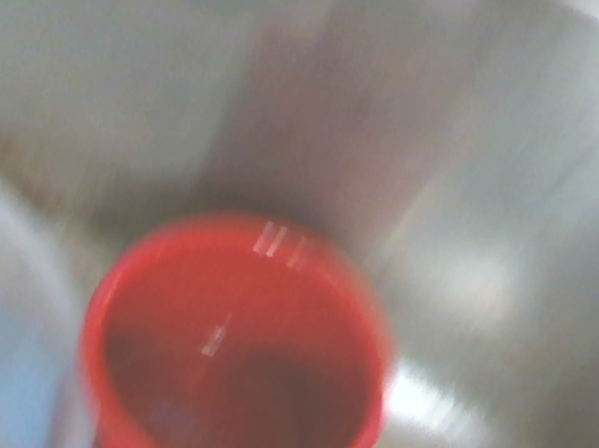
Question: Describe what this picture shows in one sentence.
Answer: A red, cup-like container with an open top sits on a shiny, grey, metallic-looking surface with a reddish reflection beside it, and part of a pale, translucent-looking object shows at the left edge.

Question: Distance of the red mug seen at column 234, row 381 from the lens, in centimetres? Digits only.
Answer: 40

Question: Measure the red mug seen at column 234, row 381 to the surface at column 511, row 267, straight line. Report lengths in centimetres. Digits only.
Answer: 10

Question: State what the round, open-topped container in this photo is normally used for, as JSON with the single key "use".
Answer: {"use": "holding liquids or other contents"}

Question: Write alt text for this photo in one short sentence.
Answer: A blurry close-up looking down into a red, round container on a shiny grey surface.

